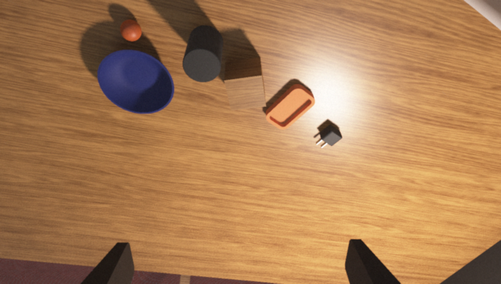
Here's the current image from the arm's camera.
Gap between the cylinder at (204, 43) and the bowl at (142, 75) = 3.7 cm
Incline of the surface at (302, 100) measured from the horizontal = 0 degrees
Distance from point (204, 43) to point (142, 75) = 14.0 cm
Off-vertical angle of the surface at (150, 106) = 29 degrees
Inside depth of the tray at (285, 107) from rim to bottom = 0.8 cm
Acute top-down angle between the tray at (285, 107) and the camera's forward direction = 41 degrees
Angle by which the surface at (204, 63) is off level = 0 degrees
